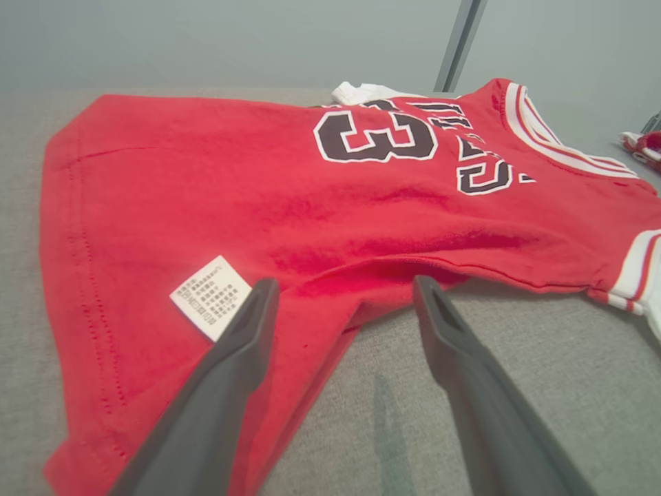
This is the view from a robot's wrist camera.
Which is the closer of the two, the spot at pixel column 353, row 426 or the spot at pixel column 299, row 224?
the spot at pixel column 353, row 426
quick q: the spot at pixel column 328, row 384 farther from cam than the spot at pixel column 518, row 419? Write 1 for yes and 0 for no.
1
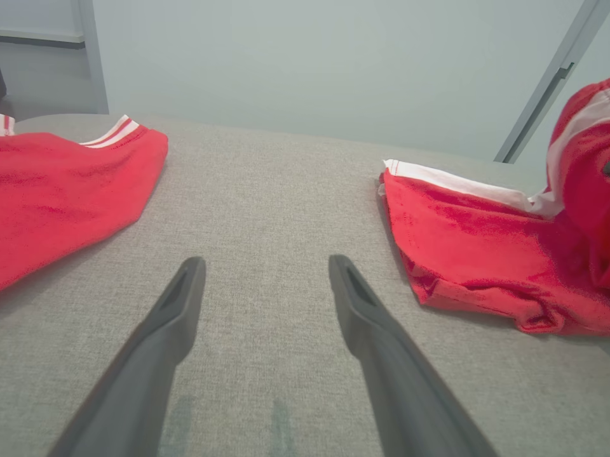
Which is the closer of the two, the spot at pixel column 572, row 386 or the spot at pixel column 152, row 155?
the spot at pixel column 572, row 386
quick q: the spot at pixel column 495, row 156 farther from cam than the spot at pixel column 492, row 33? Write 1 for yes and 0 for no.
1
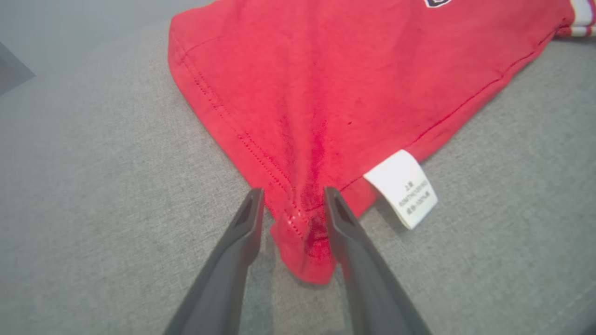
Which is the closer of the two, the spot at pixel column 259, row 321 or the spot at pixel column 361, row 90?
the spot at pixel column 259, row 321
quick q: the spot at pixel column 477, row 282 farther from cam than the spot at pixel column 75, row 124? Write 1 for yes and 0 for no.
0
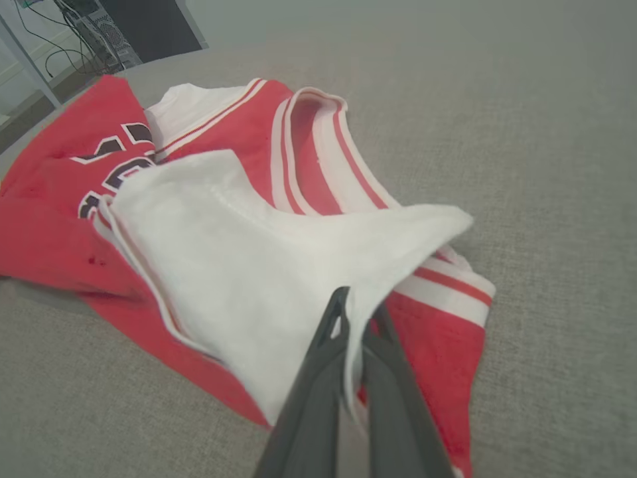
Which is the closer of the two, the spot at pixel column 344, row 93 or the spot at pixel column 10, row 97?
the spot at pixel column 344, row 93
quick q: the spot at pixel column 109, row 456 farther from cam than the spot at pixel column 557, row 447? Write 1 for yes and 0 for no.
1
